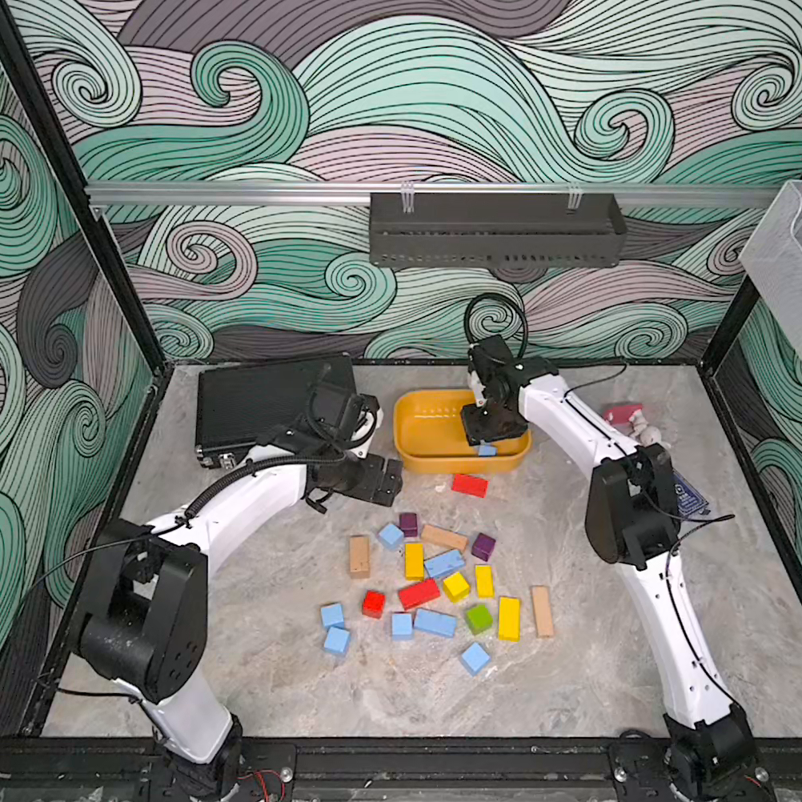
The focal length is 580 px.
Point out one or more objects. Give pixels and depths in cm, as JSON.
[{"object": "yellow cube", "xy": [458, 588], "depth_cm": 89.6}, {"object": "red cube", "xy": [373, 603], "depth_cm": 88.3}, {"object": "wooden block", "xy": [543, 603], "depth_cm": 89.1}, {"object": "red long block", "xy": [425, 591], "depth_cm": 91.1}, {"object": "wooden block angled", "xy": [430, 533], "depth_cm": 97.6}, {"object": "purple cube", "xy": [483, 545], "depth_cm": 94.7}]
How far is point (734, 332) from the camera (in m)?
1.203
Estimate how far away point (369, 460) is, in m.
0.817
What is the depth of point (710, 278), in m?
1.127
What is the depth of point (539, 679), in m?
0.835
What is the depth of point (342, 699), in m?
0.812
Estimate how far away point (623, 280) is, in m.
1.125
